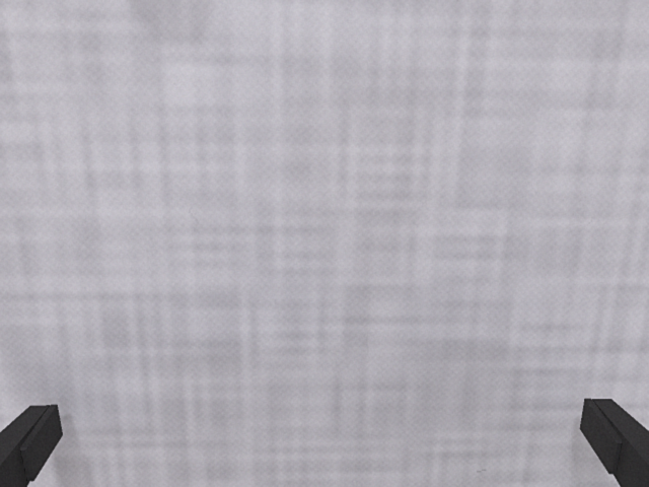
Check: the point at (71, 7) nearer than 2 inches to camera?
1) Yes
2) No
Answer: 2
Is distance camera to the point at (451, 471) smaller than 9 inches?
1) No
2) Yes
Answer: 2
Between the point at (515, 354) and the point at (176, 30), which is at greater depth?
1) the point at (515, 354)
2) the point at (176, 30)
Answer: 1
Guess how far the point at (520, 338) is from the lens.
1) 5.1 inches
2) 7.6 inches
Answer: 1
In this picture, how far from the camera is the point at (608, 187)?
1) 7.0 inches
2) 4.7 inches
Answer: 2
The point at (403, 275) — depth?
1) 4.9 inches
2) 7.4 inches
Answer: 1
